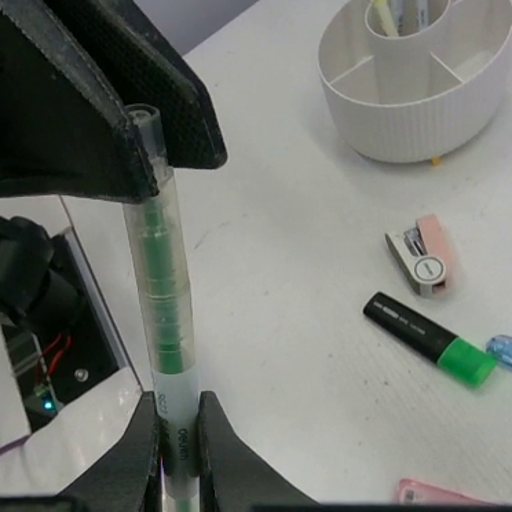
<question>If someone looks at this photo as it is, which side, right or left, should they search for the round white container at (413, 91)?</question>
<answer>right</answer>
<question>To tow the round white container at (413, 91) further from the centre of the photo, which side of it should the rope be tied to, right or left?</question>
<answer>right</answer>
